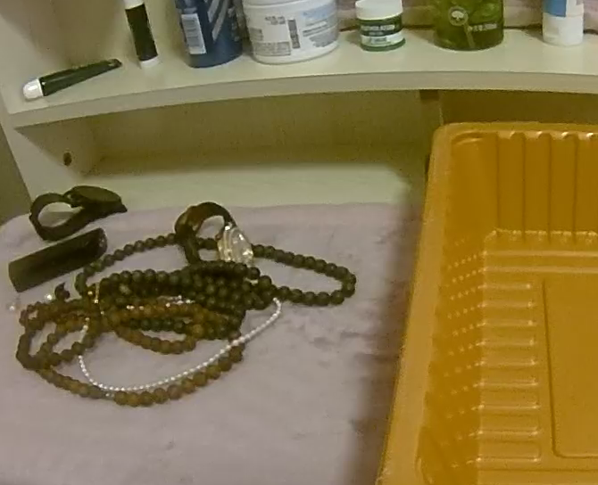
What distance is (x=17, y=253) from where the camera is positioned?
0.488 metres

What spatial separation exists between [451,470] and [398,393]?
0.040m

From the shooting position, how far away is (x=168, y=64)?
49.1 cm

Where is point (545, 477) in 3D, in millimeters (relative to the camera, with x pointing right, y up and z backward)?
(105, -100, -261)

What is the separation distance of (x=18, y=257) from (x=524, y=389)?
378 millimetres

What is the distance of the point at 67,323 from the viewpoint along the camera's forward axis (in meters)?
0.401

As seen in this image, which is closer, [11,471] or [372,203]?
[11,471]

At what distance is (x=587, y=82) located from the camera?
366 millimetres

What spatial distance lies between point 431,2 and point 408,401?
0.306m

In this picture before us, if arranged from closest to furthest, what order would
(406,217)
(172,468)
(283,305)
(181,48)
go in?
1. (172,468)
2. (283,305)
3. (406,217)
4. (181,48)

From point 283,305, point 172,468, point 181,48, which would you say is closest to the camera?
point 172,468

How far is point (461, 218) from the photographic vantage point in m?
0.351

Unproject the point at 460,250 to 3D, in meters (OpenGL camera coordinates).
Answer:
(0.082, -0.003, -0.335)

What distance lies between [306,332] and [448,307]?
0.098m

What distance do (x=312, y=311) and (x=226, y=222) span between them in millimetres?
94

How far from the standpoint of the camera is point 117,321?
1.262 ft

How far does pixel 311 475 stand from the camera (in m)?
0.284

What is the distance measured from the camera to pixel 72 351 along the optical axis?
36.8 cm

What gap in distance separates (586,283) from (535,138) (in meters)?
0.091

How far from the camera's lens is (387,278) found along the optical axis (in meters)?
0.384

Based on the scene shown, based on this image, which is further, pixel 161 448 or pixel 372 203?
pixel 372 203

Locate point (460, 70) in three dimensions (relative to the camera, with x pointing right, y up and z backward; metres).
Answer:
(0.094, 0.106, -0.388)
